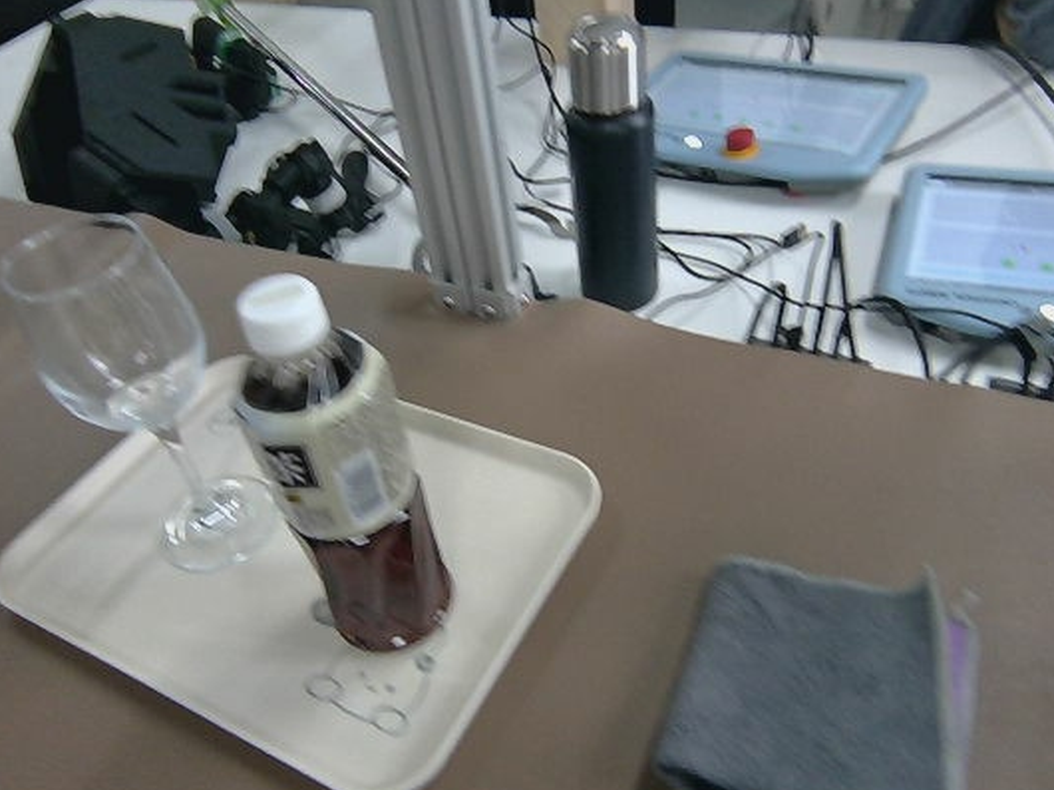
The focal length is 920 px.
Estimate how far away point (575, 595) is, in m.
0.49
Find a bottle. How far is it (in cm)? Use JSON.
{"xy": [317, 406], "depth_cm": 36.0}
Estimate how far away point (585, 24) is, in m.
0.67
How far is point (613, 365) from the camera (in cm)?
60.7
